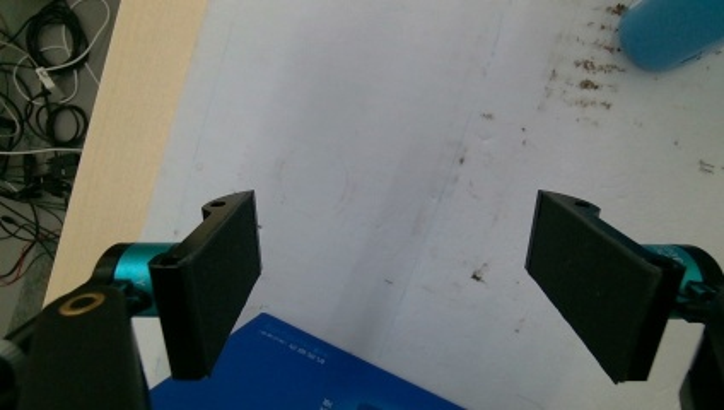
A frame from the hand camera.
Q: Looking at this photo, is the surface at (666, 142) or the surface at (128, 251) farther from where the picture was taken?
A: The surface at (666, 142)
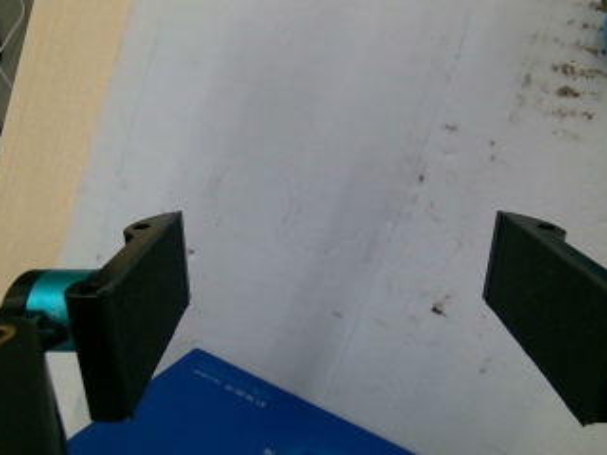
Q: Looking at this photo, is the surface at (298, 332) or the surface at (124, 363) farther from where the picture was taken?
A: The surface at (298, 332)
